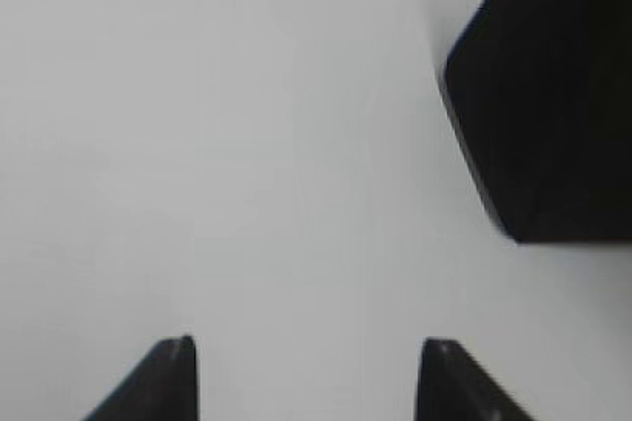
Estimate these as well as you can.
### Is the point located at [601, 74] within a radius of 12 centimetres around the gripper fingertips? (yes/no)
No.

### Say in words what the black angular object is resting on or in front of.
The black angular object is against a plain light grey surface.

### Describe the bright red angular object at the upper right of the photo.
The angular object at the upper right is black, not bright red.

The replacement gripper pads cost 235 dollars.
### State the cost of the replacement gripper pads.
235 dollars

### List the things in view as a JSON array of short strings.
["plain light grey surface", "black angular object", "two dark gripper fingers"]

